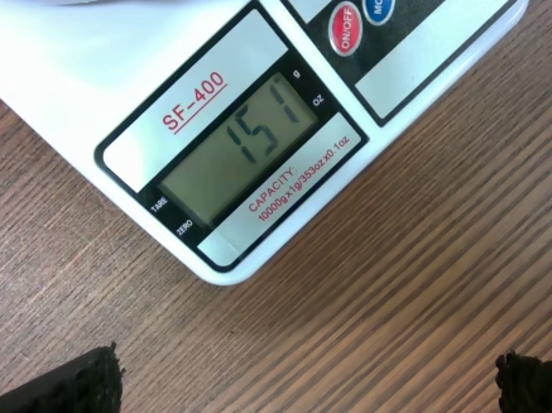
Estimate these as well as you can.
<question>Direction to move the display so it's aligned with the gripper (right/left, image frame)?</question>
<answer>right</answer>
<question>Which sideways direction, as seen in the image, moves the gripper toward the scale located at (220, 106)?</question>
<answer>left</answer>
<question>As seen in this image, should the gripper go up or down to move toward the scale located at (220, 106)?</question>
<answer>up</answer>
<question>If the gripper travels 1 inch the way it's pointing, do its fingertips pass the point level with the display? Write 1 for yes and 0 for no.</question>
<answer>0</answer>
<question>If the gripper were moved 5.4 inches forward, would its fingertips stop short of the scale located at (220, 106)? Write 1 for yes and 0 for no.</question>
<answer>0</answer>
